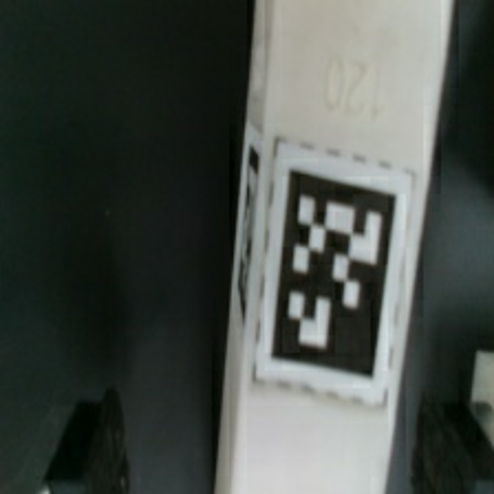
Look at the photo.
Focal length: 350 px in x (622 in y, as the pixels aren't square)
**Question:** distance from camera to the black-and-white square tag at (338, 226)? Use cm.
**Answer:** 6.1 cm

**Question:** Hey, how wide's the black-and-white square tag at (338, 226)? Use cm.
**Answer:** 2.4 cm

